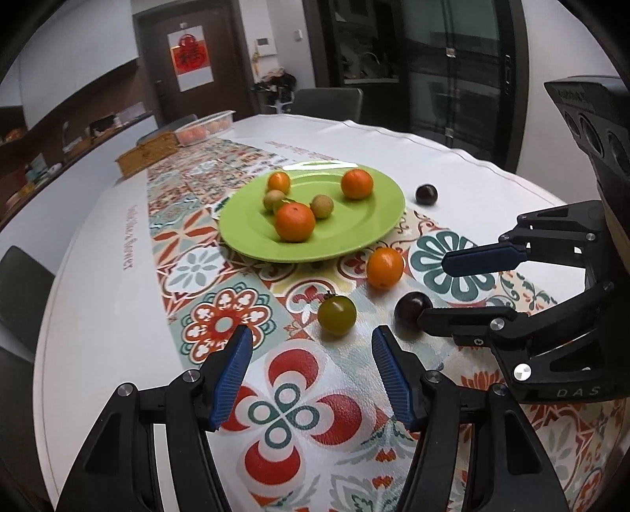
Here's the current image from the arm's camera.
**Camera-wise, the dark plum at [412, 309] or the green plate at [354, 240], which is closer?
(A) the green plate
(B) the dark plum**
B

**Find the depth of the green tomato at [337, 315].
(A) 45 inches
(B) 6 inches
(C) 23 inches
(D) 12 inches**
B

**What distance is the spot at [147, 104] from the camera at?
(A) 75 inches
(B) 112 inches
(C) 50 inches
(D) 166 inches**
C

**For this image, determine the depth of the spot at [324, 75].
(A) 59 inches
(B) 31 inches
(C) 212 inches
(D) 111 inches**
A

